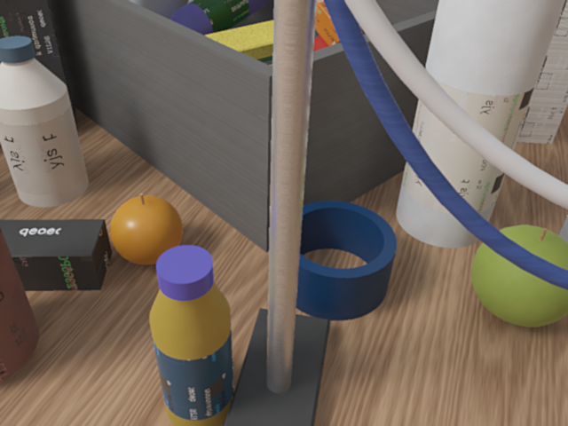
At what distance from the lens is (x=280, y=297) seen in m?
0.298

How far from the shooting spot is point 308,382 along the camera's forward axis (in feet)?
1.189

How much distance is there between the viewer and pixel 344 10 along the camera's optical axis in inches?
7.95

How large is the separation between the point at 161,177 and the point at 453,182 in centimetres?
30.2

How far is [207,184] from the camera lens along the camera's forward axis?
516 millimetres

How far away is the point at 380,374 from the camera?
38.7cm

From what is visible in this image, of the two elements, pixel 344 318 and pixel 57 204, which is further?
pixel 57 204

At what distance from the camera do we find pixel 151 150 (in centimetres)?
57.8

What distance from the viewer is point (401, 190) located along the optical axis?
0.517 meters

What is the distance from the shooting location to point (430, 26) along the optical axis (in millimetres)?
499

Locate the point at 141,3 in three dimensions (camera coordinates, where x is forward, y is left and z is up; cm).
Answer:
(76.7, 20.5, 30.1)

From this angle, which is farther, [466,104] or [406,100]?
[406,100]

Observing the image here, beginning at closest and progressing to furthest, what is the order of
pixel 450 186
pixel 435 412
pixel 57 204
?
pixel 450 186 < pixel 435 412 < pixel 57 204

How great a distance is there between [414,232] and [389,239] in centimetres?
8.3

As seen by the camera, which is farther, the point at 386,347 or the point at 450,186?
the point at 386,347

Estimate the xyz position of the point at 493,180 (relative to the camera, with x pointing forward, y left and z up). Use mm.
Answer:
(459, -180, 28)

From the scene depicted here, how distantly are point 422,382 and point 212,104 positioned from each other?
276 mm

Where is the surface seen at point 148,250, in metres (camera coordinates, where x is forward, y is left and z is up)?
(0.438, 0.111, -0.031)

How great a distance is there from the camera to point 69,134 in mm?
507

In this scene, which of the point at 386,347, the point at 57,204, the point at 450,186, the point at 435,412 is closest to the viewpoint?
the point at 450,186

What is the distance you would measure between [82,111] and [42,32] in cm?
13.5

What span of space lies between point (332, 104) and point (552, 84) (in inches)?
12.52

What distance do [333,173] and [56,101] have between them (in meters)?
0.260
